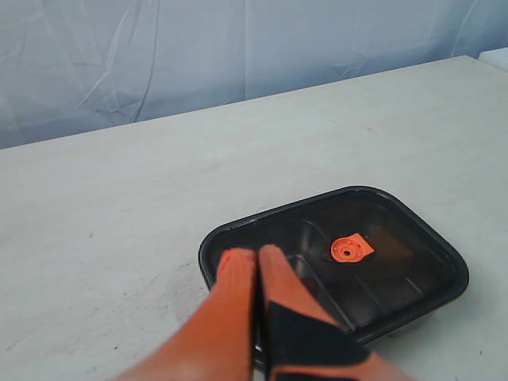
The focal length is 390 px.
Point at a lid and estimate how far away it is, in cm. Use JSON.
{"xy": [378, 269], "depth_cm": 38.8}
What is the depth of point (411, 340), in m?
0.357
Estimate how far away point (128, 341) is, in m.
0.348
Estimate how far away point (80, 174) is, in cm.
52.9
